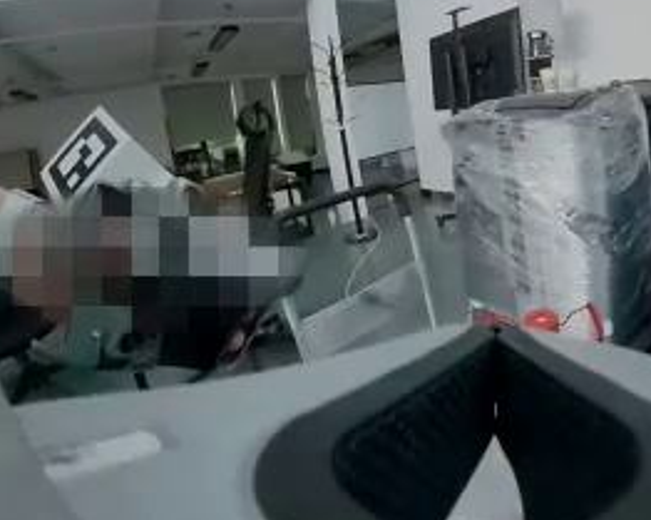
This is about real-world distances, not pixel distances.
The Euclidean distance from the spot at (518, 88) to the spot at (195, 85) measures 6.88 m.
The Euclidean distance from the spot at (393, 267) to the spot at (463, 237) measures 1.36 m.
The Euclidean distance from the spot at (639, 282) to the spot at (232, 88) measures 8.10 m.
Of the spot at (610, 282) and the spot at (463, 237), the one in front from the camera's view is the spot at (610, 282).
